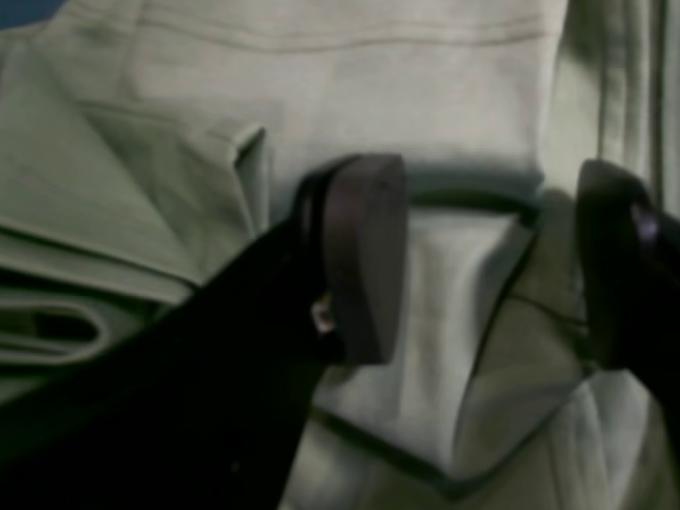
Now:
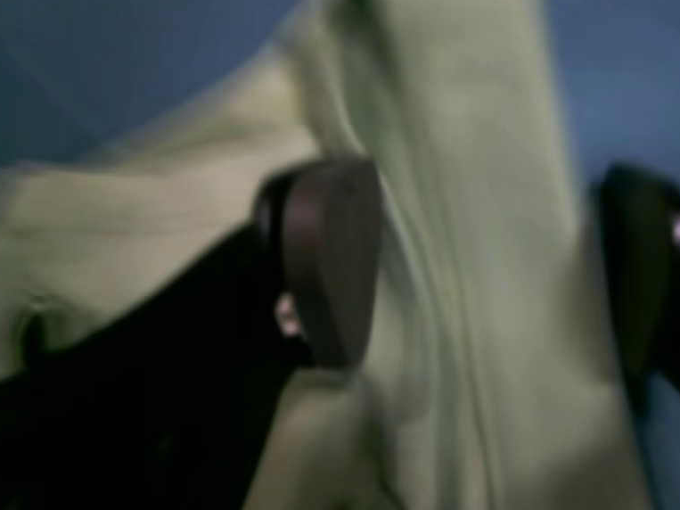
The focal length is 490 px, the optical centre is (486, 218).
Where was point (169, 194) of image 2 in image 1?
[382, 18]
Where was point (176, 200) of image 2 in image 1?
[388, 25]
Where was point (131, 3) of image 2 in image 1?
out of view
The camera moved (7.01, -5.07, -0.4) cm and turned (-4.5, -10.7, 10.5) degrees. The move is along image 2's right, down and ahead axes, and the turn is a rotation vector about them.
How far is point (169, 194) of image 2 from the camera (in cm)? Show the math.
Match in image 1: (382, 18)
Lens distortion: small
Corrected for the turn = (382, 18) rotated by (4.5, 10.7, -10.5) degrees = (435, -7)
Parallax in x = 435 - 169 = 266 px
Pixels from centre = 435 - 486 = -51 px
Depth = (focal length * move right - pixels from centre * move ahead) / parallax = (490 * 7.01 - (-51) * (-0.4)) / 266 = (3434.9 - 20.4) / 266 = 3414.5 / 266 = 12.8 cm
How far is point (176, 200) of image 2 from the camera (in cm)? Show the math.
Match in image 1: (388, 25)
Lens distortion: small
Corrected for the turn = (388, 25) rotated by (4.5, 10.7, -10.5) degrees = (442, -2)
Parallax in x = 442 - 176 = 266 px
Pixels from centre = 442 - 486 = -44 px
Depth = (focal length * move right - pixels from centre * move ahead) / parallax = (490 * 7.01 - (-44) * (-0.4)) / 266 = (3434.9 - 17.6) / 266 = 3417.3 / 266 = 12.8 cm
